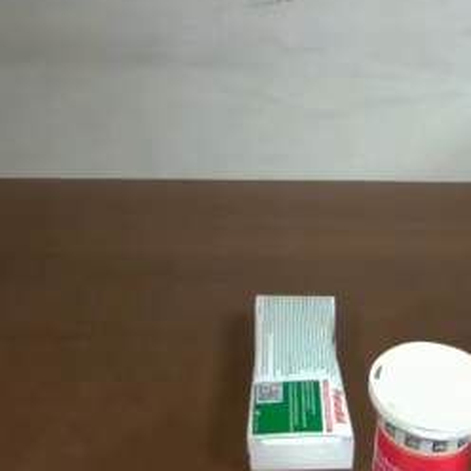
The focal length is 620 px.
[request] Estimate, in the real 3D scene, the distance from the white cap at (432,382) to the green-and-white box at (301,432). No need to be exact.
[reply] roughly 0.14 meters
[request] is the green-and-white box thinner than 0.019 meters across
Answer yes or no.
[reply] no
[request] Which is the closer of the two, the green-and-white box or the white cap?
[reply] the white cap
